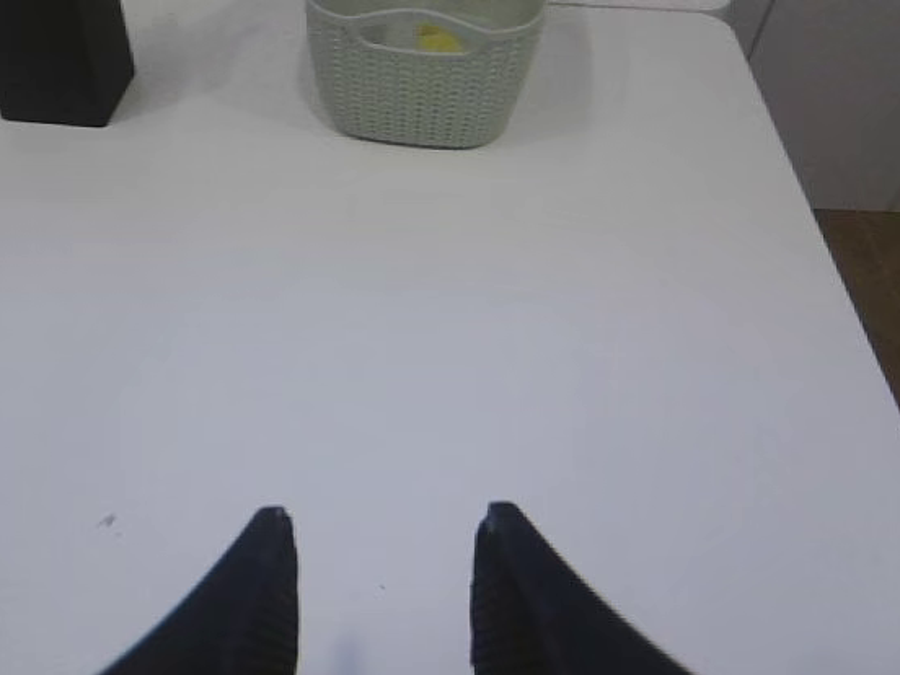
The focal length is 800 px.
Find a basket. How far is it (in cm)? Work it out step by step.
Pixel: (427, 74)
Edges: (317, 74), (525, 74)
Apparent size = 525 - 317 = 208 px
Actual size: about 13.3 cm
Depth = focal length * actual size / apparent size = 800 * 13.3 / 208 = 51.2 cm
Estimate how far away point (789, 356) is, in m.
0.433
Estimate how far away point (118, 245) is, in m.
0.470
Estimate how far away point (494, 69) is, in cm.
48.7
